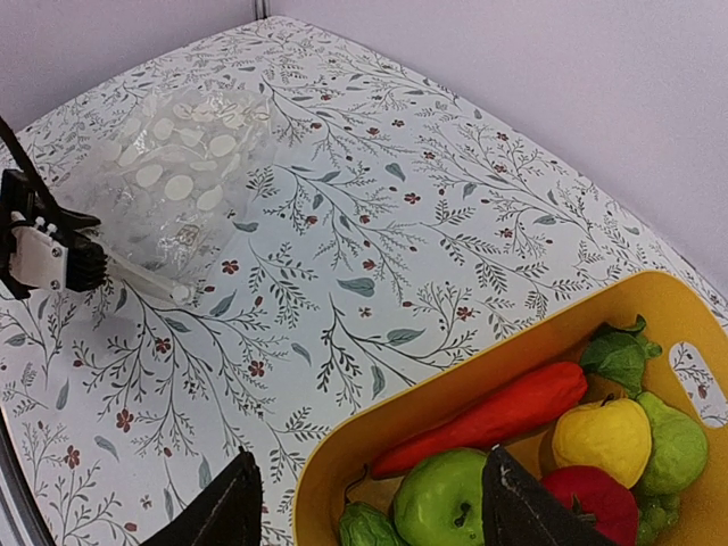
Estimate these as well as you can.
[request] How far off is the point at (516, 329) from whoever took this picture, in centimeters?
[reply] The camera is 32.6 cm from the point at (516, 329).
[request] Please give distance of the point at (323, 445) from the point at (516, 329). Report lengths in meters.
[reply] Just about 0.229 m.
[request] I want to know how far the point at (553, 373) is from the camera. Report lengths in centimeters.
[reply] Close to 25.8 cm.
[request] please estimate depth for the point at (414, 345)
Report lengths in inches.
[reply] 12.3 in or so.
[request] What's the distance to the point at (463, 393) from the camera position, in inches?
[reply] Roughly 8.9 in.
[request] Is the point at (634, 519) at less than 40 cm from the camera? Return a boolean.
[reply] True
